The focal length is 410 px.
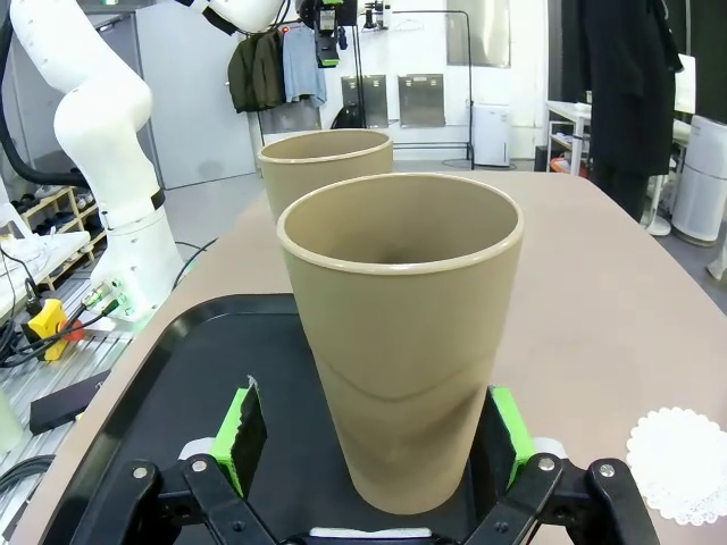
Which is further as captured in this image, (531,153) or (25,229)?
(531,153)

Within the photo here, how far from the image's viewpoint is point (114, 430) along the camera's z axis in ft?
0.81

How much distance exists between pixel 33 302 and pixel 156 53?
12.699ft

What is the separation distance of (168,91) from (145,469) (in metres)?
4.32

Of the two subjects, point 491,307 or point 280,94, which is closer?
point 491,307

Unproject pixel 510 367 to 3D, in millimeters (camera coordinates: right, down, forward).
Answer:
(107, 59, 290)

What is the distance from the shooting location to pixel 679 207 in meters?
2.20

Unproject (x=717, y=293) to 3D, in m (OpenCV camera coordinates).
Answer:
(1.971, 0.034, 1.710)

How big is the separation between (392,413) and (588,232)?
0.44 meters

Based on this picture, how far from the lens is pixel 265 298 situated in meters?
0.37

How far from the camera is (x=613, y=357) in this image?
0.28 metres

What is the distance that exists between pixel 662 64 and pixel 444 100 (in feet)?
8.15

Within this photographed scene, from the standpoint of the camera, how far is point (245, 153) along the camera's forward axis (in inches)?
150.36

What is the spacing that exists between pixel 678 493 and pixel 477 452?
0.447 ft

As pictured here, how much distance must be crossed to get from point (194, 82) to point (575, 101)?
3.67 meters

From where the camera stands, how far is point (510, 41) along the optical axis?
3.21 m

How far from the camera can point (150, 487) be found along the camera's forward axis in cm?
8.4

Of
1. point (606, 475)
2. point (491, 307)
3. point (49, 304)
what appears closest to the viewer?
point (606, 475)

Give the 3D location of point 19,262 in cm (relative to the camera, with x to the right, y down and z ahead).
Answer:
(-79.9, -5.7, 71.4)

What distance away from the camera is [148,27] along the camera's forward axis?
3078 mm

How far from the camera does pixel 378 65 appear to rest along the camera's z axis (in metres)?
3.40

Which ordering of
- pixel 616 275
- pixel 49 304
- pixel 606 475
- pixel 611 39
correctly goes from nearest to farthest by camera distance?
pixel 606 475
pixel 616 275
pixel 49 304
pixel 611 39

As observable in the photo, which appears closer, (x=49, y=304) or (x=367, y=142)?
(x=367, y=142)
